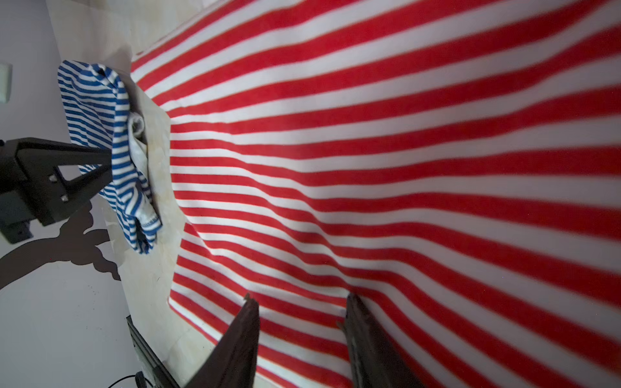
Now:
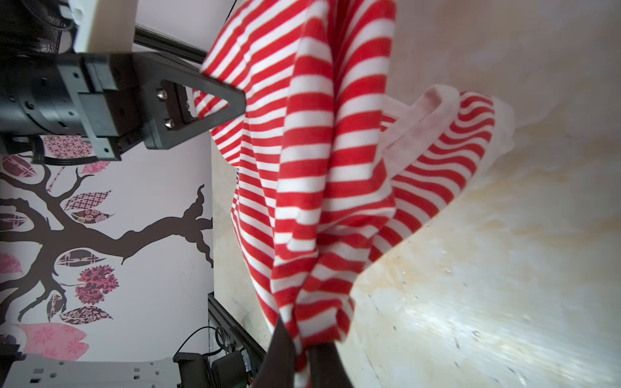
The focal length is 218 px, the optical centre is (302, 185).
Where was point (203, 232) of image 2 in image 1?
[100, 247]
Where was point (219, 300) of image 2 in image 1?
[139, 331]
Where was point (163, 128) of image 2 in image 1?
moved
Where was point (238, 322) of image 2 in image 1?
[161, 362]
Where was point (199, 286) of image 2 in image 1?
[110, 313]
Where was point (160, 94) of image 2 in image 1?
moved
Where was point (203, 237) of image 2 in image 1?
[102, 253]
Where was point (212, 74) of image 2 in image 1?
moved
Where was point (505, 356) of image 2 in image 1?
out of view
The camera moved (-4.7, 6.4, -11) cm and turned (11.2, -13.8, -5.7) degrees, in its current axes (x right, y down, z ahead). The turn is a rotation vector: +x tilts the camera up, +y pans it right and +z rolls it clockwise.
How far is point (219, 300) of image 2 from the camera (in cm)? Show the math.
In image 1: (139, 331)
Lens distortion: small, but non-square pixels can throw off triangulation
Estimated depth ≈ 60.2 cm
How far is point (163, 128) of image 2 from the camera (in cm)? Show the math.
In image 1: it moved, so can't triangulate
Estimated depth ≈ 18.4 cm
